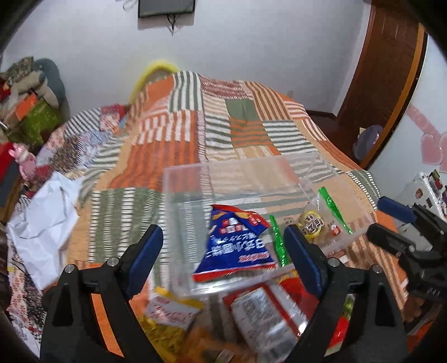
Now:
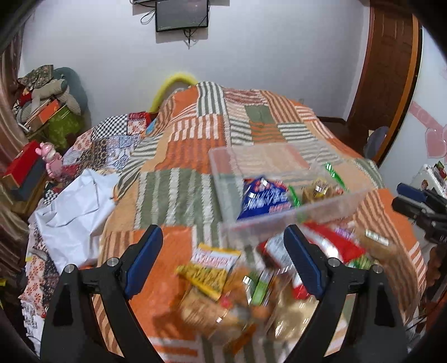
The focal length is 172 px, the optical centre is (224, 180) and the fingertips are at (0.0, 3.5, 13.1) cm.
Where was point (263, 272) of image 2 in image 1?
[222, 351]
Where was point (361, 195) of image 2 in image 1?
[361, 233]
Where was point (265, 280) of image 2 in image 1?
[224, 359]
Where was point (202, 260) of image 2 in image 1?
[157, 313]
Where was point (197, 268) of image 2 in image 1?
[151, 324]
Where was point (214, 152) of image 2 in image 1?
[172, 171]
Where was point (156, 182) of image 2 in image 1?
[109, 205]
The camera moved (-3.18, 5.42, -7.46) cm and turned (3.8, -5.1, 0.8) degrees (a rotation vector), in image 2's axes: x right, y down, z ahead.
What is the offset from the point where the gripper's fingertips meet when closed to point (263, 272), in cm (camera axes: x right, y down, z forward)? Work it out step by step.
Same point in image 1: (222, 351)
Lens distortion: too large to triangulate
Estimated depth ≈ 15.3 cm
Right of the camera ≈ 4.0 cm
Down from the camera ≈ 9.3 cm
From the fingertips = (right, down, depth) - fingertips = (4.0, 9.3, 15.3) - (0.0, 3.5, 13.1) = (4.0, 5.8, 2.2) cm
Would closing now pinch that exact spot? no
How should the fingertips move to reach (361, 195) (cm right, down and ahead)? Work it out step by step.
Same point in image 1: (361, 233)
Lens distortion: too large to triangulate
Estimated depth ≈ 22.6 cm
Right of the camera ≈ 23.8 cm
Down from the camera ≈ 2.6 cm
From the fingertips = (right, down, depth) - fingertips = (23.8, 2.6, 22.6) - (0.0, 3.5, 13.1) = (23.8, -0.9, 9.5) cm
Would closing now pinch that exact spot? no
